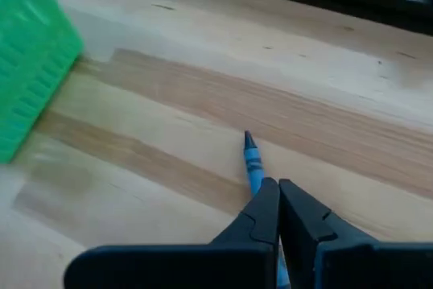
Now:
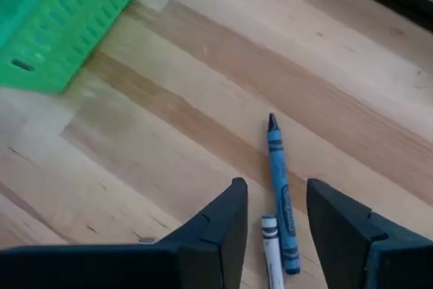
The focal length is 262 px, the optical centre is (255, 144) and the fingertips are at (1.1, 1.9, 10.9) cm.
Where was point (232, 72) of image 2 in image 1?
[188, 104]
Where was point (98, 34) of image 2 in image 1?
[44, 93]
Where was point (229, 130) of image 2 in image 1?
[197, 165]
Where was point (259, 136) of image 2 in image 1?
[231, 165]
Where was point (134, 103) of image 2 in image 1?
[92, 157]
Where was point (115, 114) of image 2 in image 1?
[71, 172]
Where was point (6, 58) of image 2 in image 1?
out of view
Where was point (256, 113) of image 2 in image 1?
[223, 142]
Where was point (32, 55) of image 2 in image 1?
out of view
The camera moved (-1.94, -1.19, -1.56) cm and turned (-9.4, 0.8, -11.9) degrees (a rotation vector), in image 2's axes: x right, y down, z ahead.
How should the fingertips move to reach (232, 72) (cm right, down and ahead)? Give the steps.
Same point in image 1: (188, 104)
Lens distortion: small
With the camera's turn undone = (188, 104) rotated by (9.4, -0.8, 11.9) degrees = (196, 44)
Shift in x = 196 − 232 = -36 px
Pixels from centre = 196 − 255 = -59 px
Depth = (focal length × move right − pixels from centre × move ahead) / shift = (262 × (-1.94) − (-59) × (-1.56)) / (-36) = (-508.28 − 92.04) / (-36) = -600.32 / (-36) = 16.7 cm
Right of the camera = (x − centre x) × depth / focal length = (232 − 255) × 16.7 / 262 = -1.5 cm
Down from the camera = (y − centre y) × depth / focal length = (72 − 144) × 16.7 / 262 = -4.6 cm
From the fingertips = (right, down, depth) − fingertips = (-1.5, -4.6, 16.7) − (1.1, 1.9, 10.9) = (-2.6, -6.5, 5.8) cm
Is that point where the fingertips would close? no
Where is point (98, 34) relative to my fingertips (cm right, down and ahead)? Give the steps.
Same point in image 1: (44, 93)
Lens distortion: small
With the camera's turn undone = (44, 93) rotated by (9.4, -0.8, 11.9) degrees = (45, -1)
Shift in x = 45 − 98 = -53 px
Pixels from centre = 45 − 255 = -210 px
Depth = (focal length × move right − pixels from centre × move ahead) / shift = (262 × (-1.94) − (-210) × (-1.56)) / (-53) = (-508.28 − 327.6) / (-53) = -835.88 / (-53) = 15.8 cm
Right of the camera = (x − centre x) × depth / focal length = (98 − 255) × 15.8 / 262 = -9.5 cm
Down from the camera = (y − centre y) × depth / focal length = (34 − 144) × 15.8 / 262 = -6.6 cm
From the fingertips = (right, down, depth) − fingertips = (-9.5, -6.6, 15.8) − (1.1, 1.9, 10.9) = (-10.6, -8.5, 4.9) cm
Is that point where the fingertips would close? no
